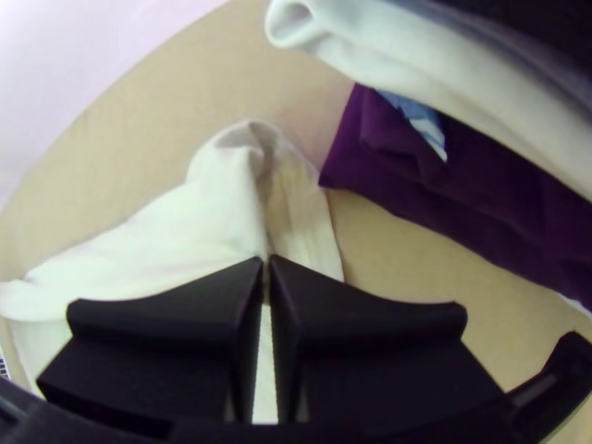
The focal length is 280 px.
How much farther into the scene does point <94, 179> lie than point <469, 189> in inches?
4.8 inches more distance.
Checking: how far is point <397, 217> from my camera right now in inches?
It's roughly 6.3 inches from the lens.
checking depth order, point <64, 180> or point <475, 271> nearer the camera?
Point <475, 271> is closer.
